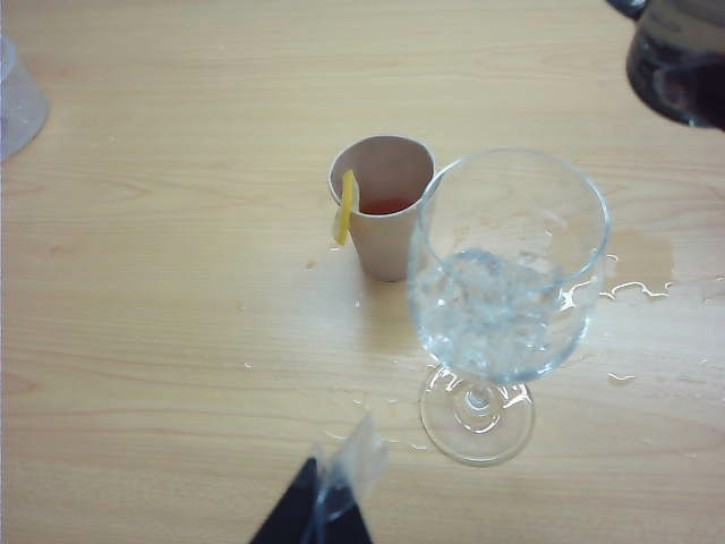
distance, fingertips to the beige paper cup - 310 mm
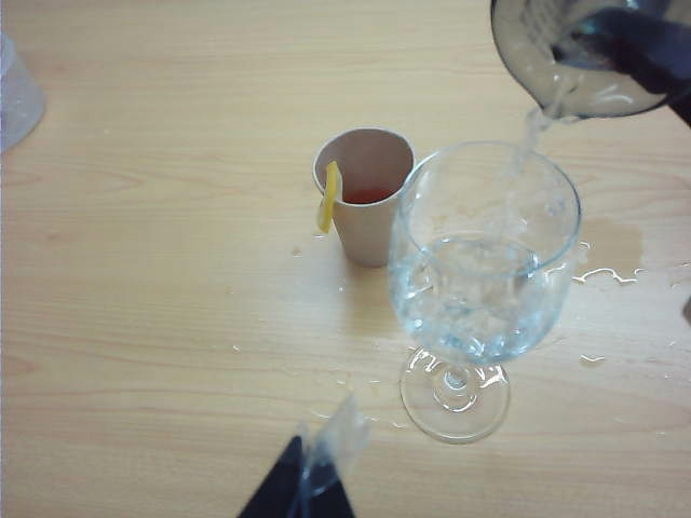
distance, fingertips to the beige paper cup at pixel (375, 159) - 308 mm
